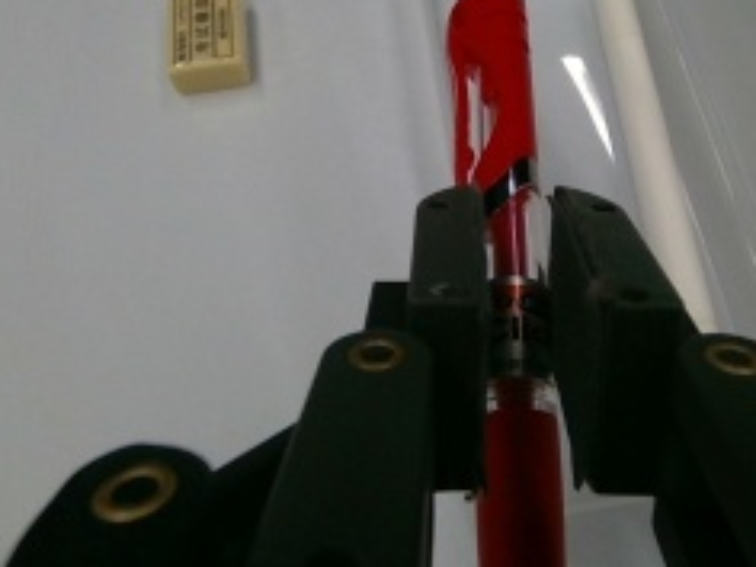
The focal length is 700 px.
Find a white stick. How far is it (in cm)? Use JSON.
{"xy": [639, 129], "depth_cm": 20.0}
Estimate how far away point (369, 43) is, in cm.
22.6
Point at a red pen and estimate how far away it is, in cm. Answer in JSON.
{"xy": [491, 81], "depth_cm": 10.7}
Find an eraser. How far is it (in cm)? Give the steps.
Location: (206, 36)
Opposite edges: (168, 40), (248, 40)
Span in the image = 248 - 168 = 80 px
Physical span ≈ 2.4 cm
Distance from the camera = focal length · physical span / span in the image = 700 · 2.4 / 80 = 21.0 cm
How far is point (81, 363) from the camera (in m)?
0.180
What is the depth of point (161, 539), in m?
0.051
